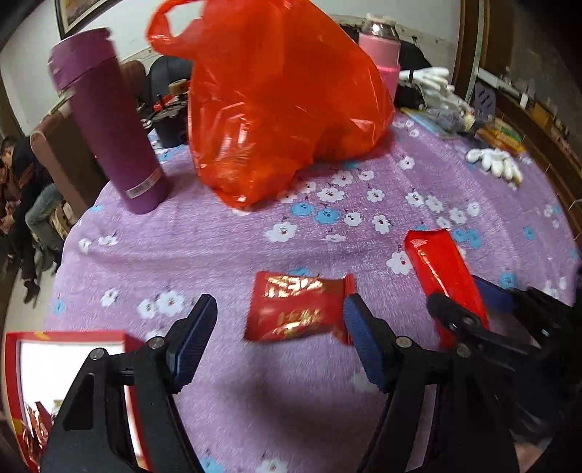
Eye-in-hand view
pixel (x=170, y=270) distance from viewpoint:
6.9 in
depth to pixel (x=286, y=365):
5.3 in
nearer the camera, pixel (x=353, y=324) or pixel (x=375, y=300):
Pixel (x=353, y=324)
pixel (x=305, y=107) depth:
7.1 in
